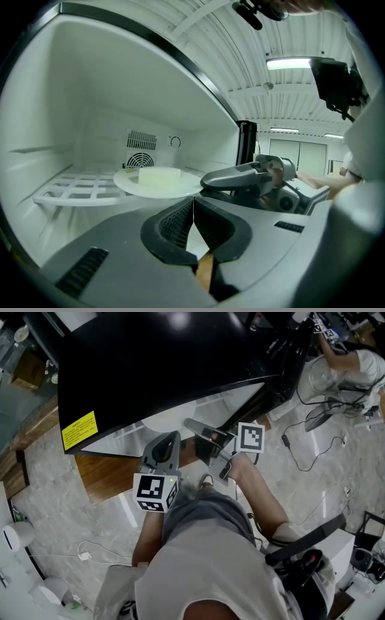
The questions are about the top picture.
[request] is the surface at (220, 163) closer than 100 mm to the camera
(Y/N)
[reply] N.
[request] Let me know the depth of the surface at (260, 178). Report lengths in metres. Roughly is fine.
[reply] 0.10 m.
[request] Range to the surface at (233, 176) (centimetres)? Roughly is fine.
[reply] 10 cm.
